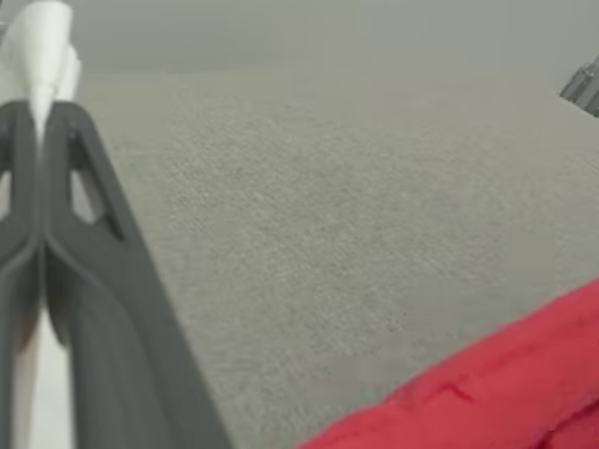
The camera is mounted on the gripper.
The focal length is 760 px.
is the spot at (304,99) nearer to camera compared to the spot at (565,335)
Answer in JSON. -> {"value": false}
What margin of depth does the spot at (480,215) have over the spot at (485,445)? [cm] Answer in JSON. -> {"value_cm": 15.6}
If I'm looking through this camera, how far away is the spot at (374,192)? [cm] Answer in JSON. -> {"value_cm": 42.3}
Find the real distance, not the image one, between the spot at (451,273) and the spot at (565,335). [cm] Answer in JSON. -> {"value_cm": 7.6}
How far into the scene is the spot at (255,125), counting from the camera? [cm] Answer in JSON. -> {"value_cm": 42.8}
